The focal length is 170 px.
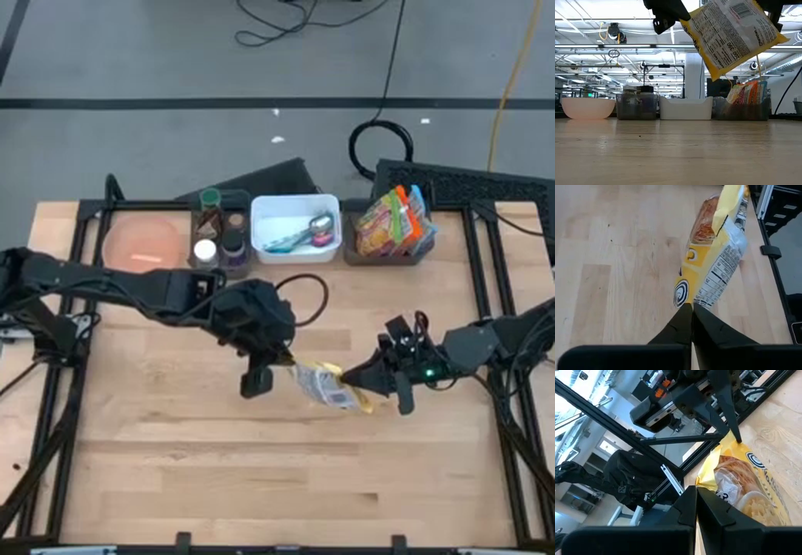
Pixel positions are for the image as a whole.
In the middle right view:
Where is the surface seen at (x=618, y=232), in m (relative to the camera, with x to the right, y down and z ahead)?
(-0.125, -0.094, 0.343)

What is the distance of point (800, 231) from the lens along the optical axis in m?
1.833

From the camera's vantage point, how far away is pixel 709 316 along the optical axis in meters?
0.083

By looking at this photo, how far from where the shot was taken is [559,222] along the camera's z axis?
317 mm

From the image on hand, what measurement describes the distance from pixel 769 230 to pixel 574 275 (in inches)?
27.18

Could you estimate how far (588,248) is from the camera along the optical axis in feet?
1.027

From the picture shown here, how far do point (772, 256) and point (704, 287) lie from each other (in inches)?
15.42

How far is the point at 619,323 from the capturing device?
0.905 ft

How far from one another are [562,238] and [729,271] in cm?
32.5

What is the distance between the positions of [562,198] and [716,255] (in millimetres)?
382

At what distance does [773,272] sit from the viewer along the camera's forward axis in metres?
0.411

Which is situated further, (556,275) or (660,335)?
(556,275)

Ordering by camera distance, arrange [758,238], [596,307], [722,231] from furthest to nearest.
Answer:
[758,238], [596,307], [722,231]

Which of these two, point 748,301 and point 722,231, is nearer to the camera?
point 722,231

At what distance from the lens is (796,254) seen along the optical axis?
5.503 feet

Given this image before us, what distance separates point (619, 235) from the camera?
1.122 feet

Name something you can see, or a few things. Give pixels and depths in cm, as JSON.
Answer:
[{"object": "bag", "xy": [714, 252], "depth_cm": 11.3}]

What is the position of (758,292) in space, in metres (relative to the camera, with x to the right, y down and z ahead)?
(0.177, 0.034, 0.374)
